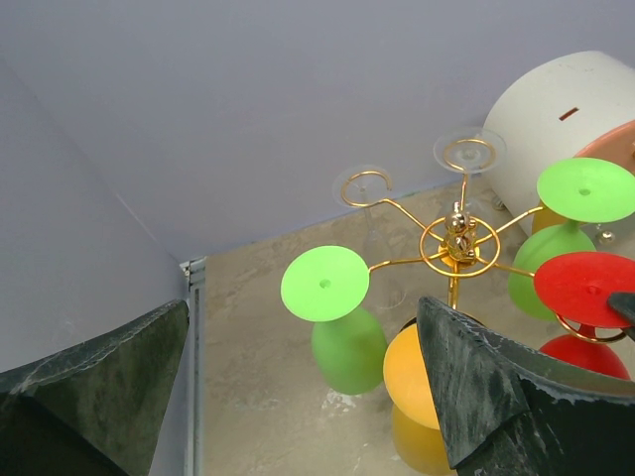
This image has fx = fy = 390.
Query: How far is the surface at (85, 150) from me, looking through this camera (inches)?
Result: 23.1 in.
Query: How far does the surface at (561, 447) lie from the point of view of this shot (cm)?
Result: 6.2 cm.
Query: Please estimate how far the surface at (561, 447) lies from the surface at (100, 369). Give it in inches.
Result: 3.7 in.
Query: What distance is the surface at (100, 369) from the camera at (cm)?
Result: 8.8 cm.
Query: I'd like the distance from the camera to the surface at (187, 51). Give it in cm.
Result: 51.9 cm.
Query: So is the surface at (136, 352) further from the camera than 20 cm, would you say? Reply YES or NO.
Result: NO.
